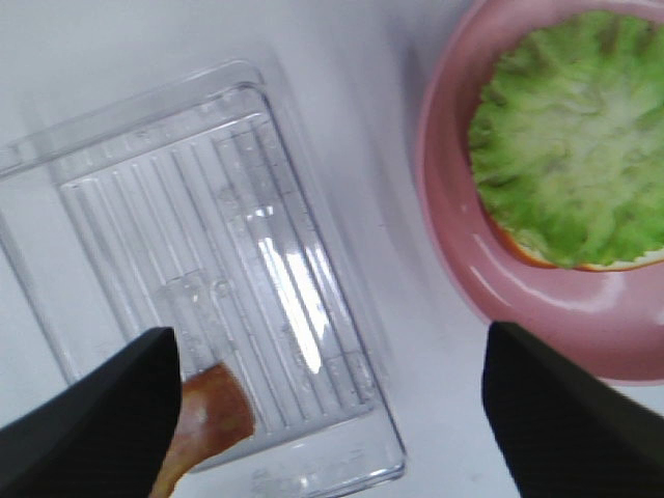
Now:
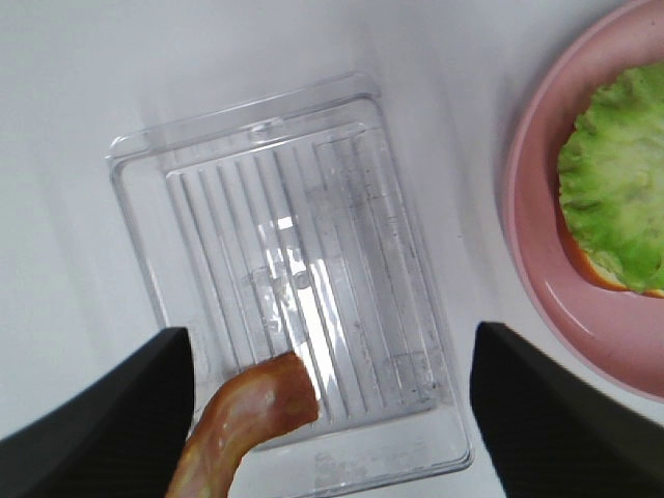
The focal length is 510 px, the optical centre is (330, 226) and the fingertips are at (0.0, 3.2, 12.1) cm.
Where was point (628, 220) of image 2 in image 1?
[548, 193]
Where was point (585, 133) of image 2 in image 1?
[493, 104]
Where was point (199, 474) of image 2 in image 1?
out of view
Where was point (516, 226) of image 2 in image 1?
[430, 211]
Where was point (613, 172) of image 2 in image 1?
[527, 144]
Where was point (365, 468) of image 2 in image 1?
[301, 484]
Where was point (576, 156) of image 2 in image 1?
[486, 130]
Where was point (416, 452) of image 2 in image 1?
[353, 462]
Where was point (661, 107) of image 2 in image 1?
[570, 70]
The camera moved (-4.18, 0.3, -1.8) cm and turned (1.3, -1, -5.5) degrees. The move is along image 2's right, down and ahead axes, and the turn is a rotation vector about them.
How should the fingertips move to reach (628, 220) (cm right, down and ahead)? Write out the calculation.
In image 1: (548, 193)
Lens distortion: small
With the camera's turn undone = (548, 193) rotated by (-1.3, 1, 5.5) degrees = (560, 226)
Disparity in x = 560 − 628 = -68 px
Pixels from centre = 560 − 330 = 230 px
Depth = (focal length × move right − pixels from centre × move ahead) / disparity = (510 × (-4.18) − 230 × (-1.8)) / (-68) = (-2131.8 − (-414)) / (-68) = -1717.8 / (-68) = 25.3 cm
Right of the camera ≈ 14.6 cm
Down from the camera ≈ -0.3 cm
Offset = (right, down, depth) − fingertips = (14.6, -0.3, 25.3) − (0.0, 3.2, 12.1) = (14.6, -3.5, 13.2) cm
Would the fingertips close on that exact spot? no
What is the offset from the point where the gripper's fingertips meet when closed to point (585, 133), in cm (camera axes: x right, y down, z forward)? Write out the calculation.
In image 1: (493, 104)
Lens distortion: small
With the camera's turn undone = (493, 104) rotated by (-1.3, 1, 5.5) degrees = (512, 132)
Disparity in x = 512 − 585 = -73 px
Pixels from centre = 512 − 330 = 182 px
Depth = (focal length × move right − pixels from centre × move ahead) / disparity = (510 × (-4.18) − 182 × (-1.8)) / (-73) = (-2131.8 − (-327.6)) / (-73) = -1804.2 / (-73) = 24.7 cm
Right of the camera ≈ 12.2 cm
Down from the camera ≈ -4.5 cm
Offset = (right, down, depth) − fingertips = (12.2, -4.5, 24.7) − (0.0, 3.2, 12.1) = (12.2, -7.7, 12.6) cm
Would the fingertips close on that exact spot? no
